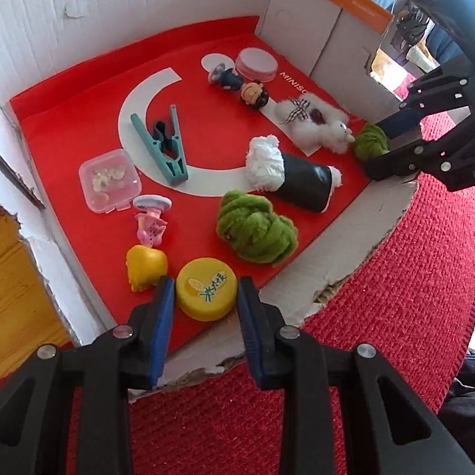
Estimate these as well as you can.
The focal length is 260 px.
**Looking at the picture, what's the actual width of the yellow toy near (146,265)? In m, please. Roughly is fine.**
About 0.02 m across.

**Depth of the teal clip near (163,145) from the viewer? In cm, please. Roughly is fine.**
16 cm.

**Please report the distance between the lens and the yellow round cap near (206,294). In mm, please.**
Approximately 118 mm.

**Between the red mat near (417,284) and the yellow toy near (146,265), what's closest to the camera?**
It's the yellow toy.

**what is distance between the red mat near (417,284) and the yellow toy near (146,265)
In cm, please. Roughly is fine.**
I'd say 21 cm.

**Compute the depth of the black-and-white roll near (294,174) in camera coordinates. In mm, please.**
The black-and-white roll near (294,174) sits about 147 mm away.

